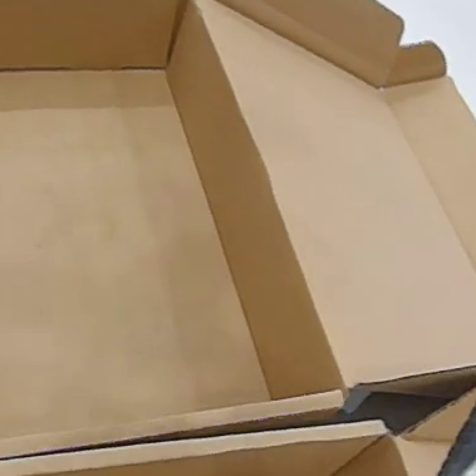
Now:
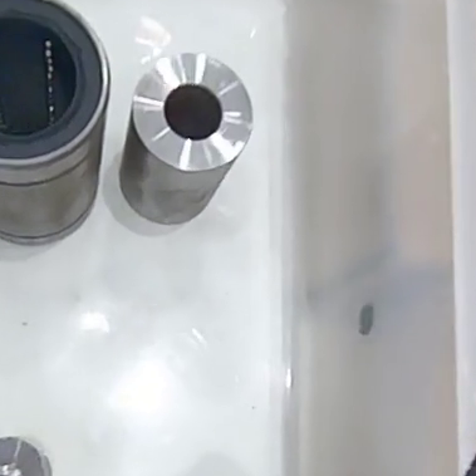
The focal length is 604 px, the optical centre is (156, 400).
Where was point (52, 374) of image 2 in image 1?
out of view
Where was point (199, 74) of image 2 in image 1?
out of view
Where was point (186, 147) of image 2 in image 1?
out of view
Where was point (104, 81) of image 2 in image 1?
out of view
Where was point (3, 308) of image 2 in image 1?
out of view
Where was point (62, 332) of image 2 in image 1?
out of view
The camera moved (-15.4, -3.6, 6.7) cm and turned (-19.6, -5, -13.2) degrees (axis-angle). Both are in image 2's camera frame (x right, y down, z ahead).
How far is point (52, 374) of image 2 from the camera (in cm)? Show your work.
Match in image 1: out of view, so can't triangulate
Depth ≈ 22.6 cm
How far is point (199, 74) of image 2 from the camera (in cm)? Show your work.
Match in image 1: out of view, so can't triangulate
Depth ≈ 18.4 cm
